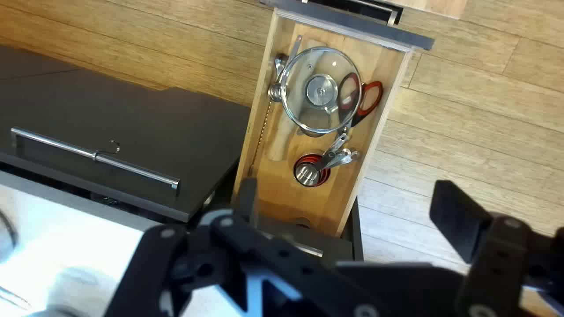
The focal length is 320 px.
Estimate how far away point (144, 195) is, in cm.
57.8
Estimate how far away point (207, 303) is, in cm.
57.6
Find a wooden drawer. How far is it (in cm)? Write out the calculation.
Pixel: (379, 46)
Edge pixels: (254, 98), (379, 136)
Apparent size = √((379 − 254)² + (136 − 98)²) = 131 px
Actual size ≈ 27.2 cm
Distance = focal length × actual size ÷ apparent size = 320 × 27.2 ÷ 131 = 66.4 cm
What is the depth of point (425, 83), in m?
1.306
